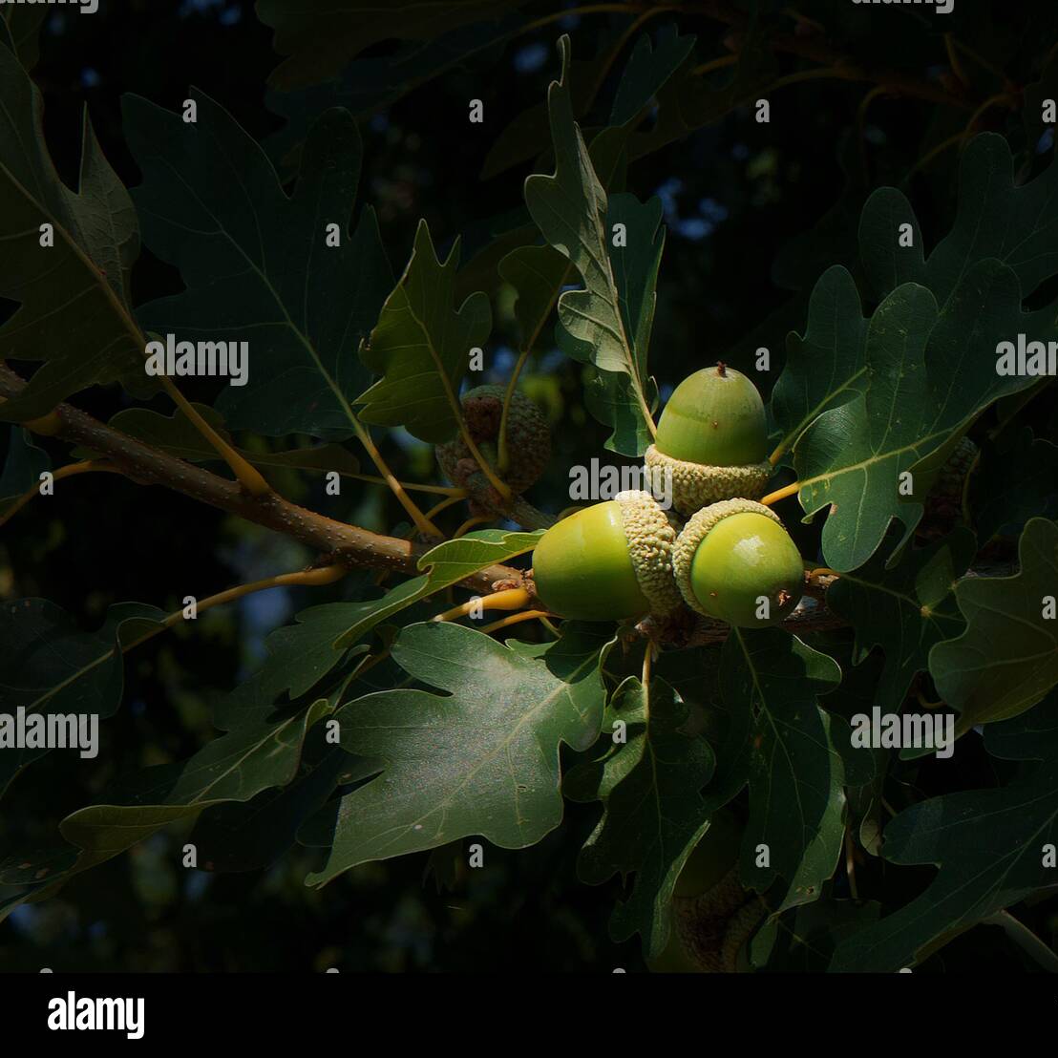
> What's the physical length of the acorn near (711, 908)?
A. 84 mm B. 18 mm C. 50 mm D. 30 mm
D.
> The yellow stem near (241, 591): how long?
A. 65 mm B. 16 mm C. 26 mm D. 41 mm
D.
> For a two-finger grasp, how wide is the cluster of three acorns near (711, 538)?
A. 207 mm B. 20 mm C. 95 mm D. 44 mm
D.
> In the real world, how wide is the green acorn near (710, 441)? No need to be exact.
20 mm.
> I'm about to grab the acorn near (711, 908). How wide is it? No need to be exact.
17 mm.
